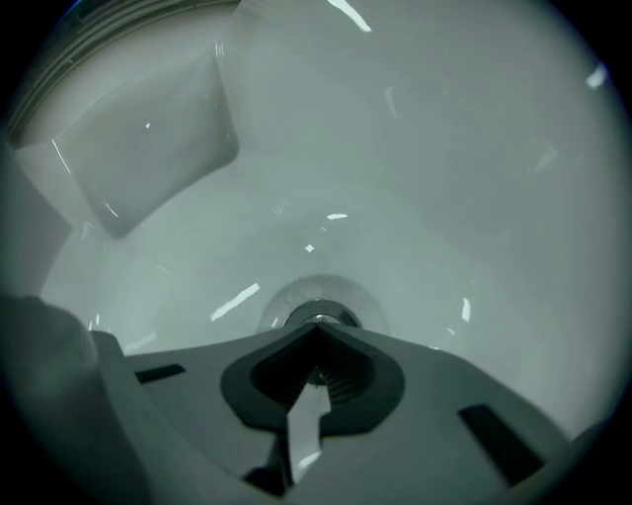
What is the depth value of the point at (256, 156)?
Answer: The point at (256, 156) sits about 369 mm away.
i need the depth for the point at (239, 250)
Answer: I'd estimate 325 mm.
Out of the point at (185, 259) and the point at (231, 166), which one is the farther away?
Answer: The point at (231, 166) sits farther back.
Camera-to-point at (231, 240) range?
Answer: Looks like 328 mm.
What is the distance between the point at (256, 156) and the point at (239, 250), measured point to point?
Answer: They're about 275 mm apart.
